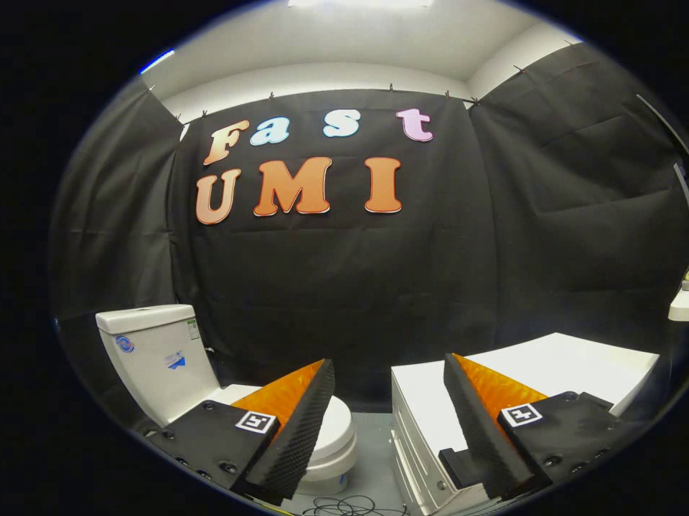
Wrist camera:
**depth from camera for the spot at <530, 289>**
about 79.0 centimetres

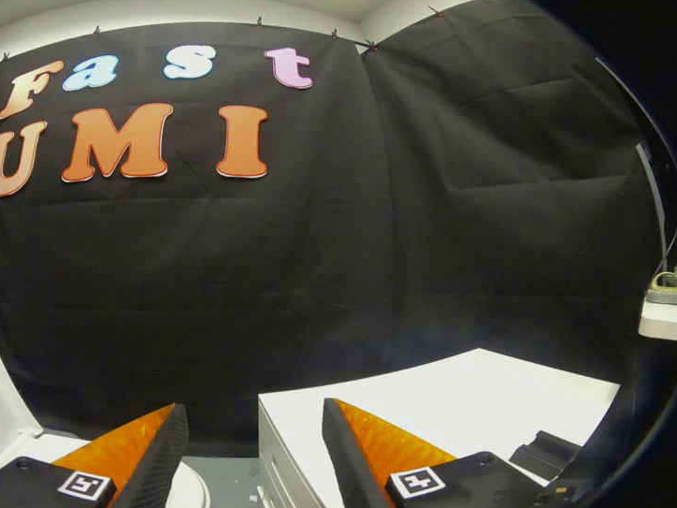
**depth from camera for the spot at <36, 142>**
about 66.5 centimetres

